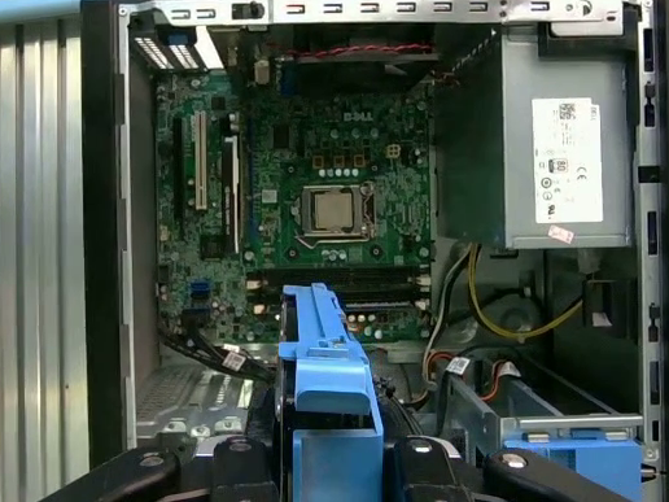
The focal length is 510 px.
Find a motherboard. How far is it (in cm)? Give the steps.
Position in the image: (284, 187)
Opposite edges: (157, 206), (430, 208)
Size in the image = √((430 - 157)² + (208 - 206)²) = 273 px
Actual size ≈ 24.4 cm
Depth = focal length · actual size / size in the image = 510 · 24.4 / 273 = 45.6 cm
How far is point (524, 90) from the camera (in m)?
0.319
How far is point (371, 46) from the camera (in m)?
0.316
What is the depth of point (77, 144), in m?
0.476
